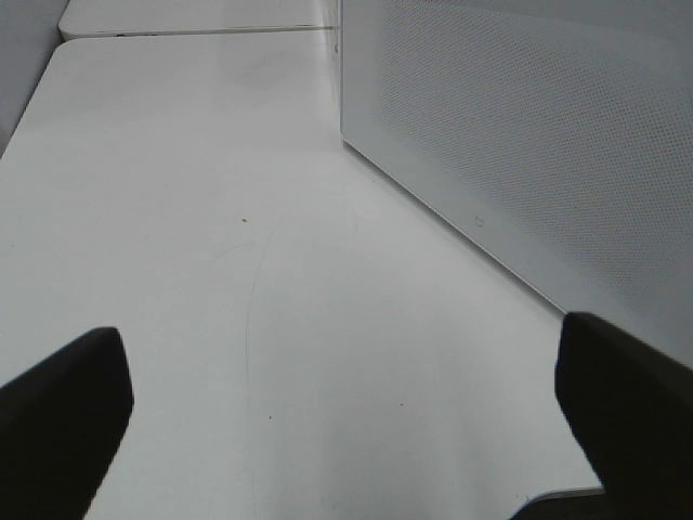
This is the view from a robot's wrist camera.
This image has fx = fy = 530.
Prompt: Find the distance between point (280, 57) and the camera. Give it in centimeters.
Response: Roughly 64.9 centimeters.

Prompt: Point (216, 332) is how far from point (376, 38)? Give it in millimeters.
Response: Close to 260 millimeters.

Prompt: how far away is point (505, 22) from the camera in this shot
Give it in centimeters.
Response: Close to 32.2 centimeters.

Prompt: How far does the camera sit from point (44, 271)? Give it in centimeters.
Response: Roughly 44.6 centimeters from the viewpoint.

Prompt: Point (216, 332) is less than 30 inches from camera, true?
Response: Yes

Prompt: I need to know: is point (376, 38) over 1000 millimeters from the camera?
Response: No

